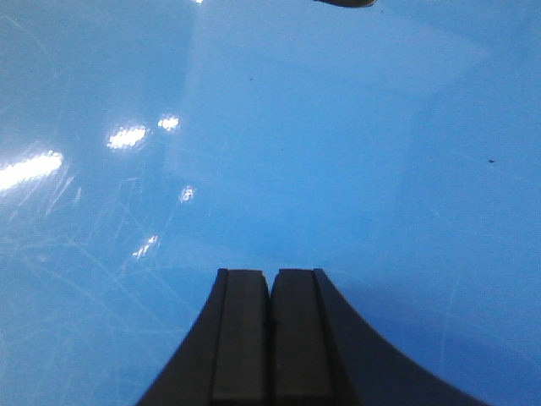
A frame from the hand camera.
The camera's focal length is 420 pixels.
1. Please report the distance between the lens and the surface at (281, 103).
Its depth is about 0.209 m.
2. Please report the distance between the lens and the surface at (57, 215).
Its depth is about 0.195 m.
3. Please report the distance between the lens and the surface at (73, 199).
Its depth is about 0.198 m.
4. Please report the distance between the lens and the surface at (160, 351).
Its depth is about 0.181 m.
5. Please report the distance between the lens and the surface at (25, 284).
Its depth is about 0.187 m.
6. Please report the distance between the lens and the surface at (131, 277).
Its depth is about 0.191 m.
